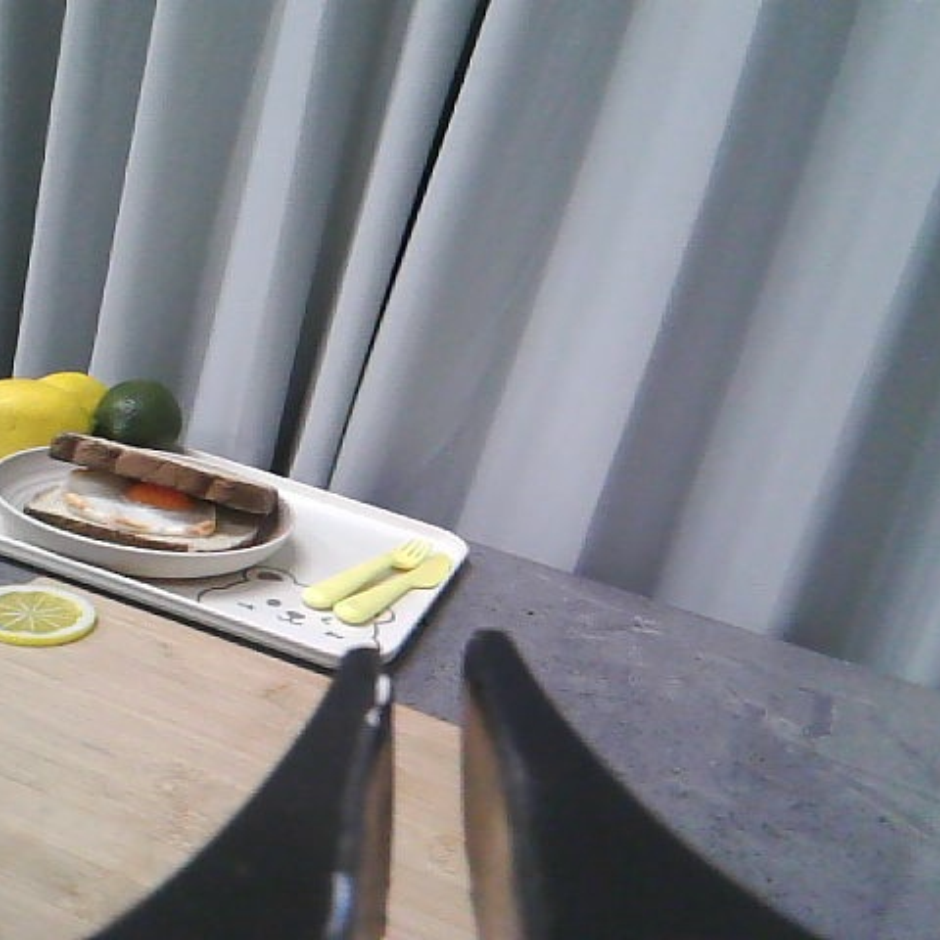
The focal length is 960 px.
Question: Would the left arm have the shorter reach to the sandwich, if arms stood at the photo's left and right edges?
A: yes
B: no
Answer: A

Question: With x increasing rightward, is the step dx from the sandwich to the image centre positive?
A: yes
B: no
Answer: A

